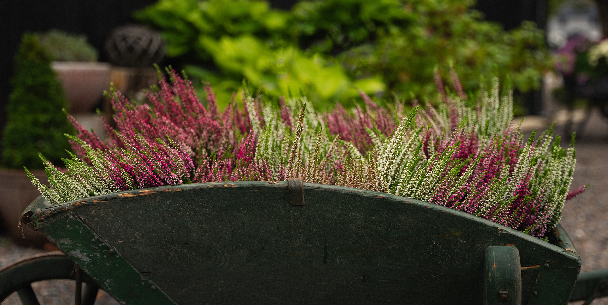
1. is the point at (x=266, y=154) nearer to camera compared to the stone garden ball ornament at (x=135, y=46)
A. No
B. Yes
B
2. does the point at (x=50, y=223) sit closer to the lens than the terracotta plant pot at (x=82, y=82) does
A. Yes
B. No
A
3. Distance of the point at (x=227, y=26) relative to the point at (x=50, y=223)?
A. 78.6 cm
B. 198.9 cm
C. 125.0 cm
B
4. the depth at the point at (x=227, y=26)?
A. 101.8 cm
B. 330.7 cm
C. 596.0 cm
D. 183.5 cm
B
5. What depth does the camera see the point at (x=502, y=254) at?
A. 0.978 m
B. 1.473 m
B
